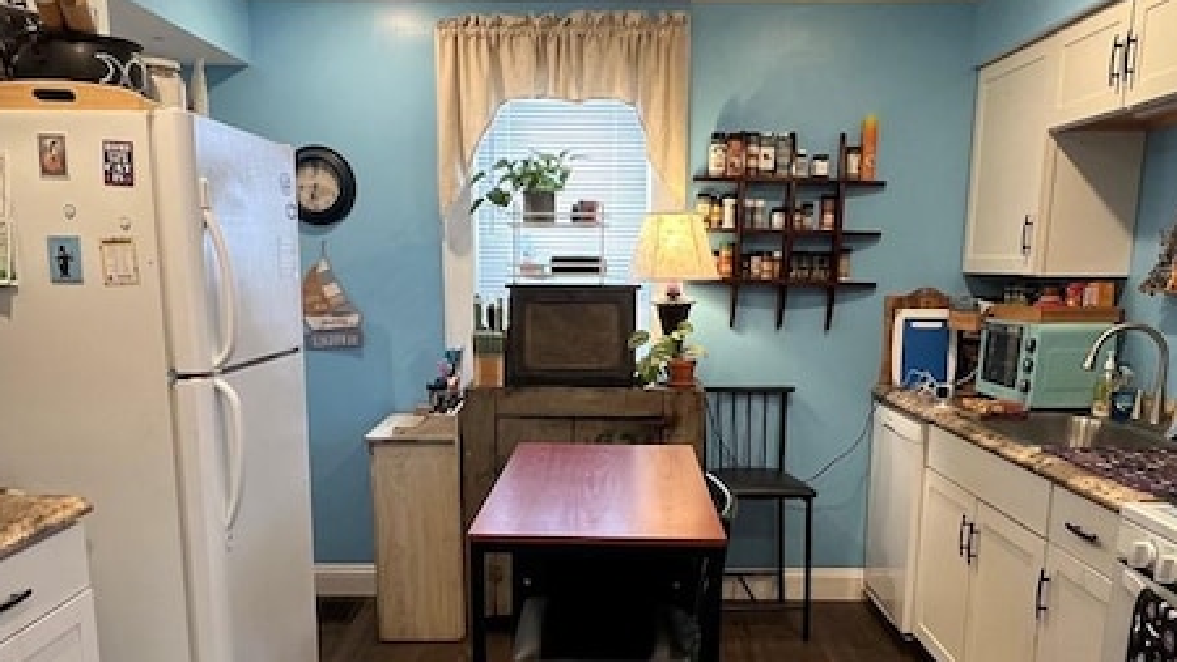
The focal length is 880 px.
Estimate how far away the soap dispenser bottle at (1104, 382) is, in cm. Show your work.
Endpoints: (1109, 355), (1102, 417)
Real size ≈ 21.0 cm
Apparent size = √((1109 - 1102)² + (417 - 355)²) = 62 px
Distance = focal length · real size / apparent size = 880 · 21.0 / 62 = 298.1 cm
